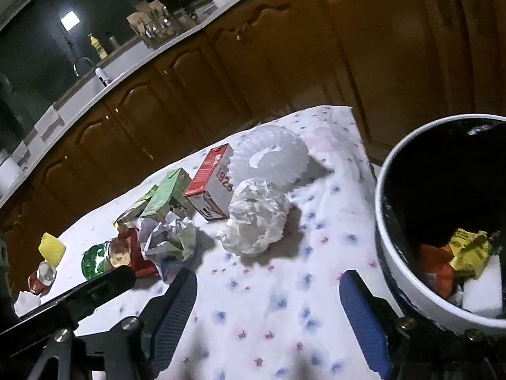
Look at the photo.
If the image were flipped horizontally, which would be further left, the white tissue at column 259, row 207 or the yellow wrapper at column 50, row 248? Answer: the white tissue
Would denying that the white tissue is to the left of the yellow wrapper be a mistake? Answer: no
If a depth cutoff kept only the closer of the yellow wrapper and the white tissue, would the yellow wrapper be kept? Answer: no
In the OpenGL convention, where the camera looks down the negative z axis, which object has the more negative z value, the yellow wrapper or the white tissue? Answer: the yellow wrapper
